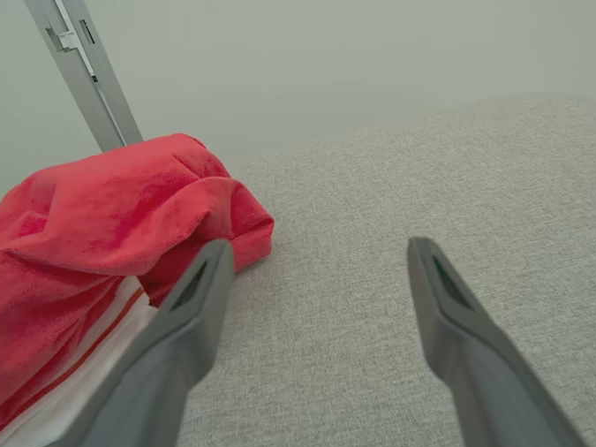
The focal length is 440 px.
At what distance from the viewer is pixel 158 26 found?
2.144 feet

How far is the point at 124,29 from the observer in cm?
65.1

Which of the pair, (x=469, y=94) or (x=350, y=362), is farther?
(x=469, y=94)

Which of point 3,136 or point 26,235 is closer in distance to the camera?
point 26,235

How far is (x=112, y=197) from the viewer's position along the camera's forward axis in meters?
0.198

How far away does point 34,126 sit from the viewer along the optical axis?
70.8 cm

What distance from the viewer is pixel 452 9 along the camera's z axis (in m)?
0.692

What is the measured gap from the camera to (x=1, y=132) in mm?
705

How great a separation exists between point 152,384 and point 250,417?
14.3 centimetres

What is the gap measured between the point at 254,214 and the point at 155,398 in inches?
7.82

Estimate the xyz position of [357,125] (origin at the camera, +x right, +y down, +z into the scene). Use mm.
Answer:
(106, -174, 775)

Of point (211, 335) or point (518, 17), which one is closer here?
point (211, 335)

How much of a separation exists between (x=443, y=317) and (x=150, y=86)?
0.711 metres

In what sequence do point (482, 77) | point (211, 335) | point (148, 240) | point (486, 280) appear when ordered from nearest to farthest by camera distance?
1. point (211, 335)
2. point (148, 240)
3. point (486, 280)
4. point (482, 77)

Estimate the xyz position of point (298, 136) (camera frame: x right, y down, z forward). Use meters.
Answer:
(0.002, -0.154, 0.772)

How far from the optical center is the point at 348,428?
186 mm

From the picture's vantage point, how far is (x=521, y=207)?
0.920 feet

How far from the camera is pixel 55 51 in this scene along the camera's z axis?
0.654 meters

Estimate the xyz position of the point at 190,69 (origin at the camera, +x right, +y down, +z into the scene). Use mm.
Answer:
(-171, -245, 693)

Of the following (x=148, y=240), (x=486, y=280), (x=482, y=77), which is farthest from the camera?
(x=482, y=77)

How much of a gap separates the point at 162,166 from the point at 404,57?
2.015 feet

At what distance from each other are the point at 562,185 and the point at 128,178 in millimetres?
274

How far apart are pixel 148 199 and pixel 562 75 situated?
83.2cm
